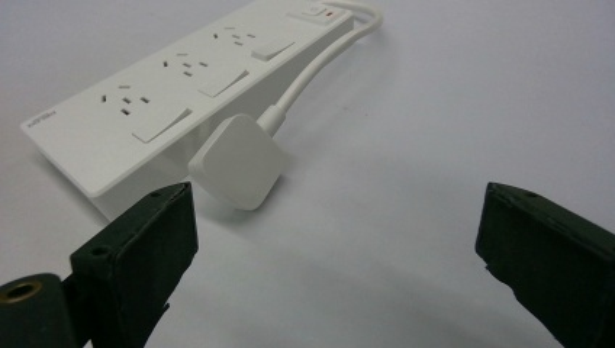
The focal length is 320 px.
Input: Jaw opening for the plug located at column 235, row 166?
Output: 1.4 inches
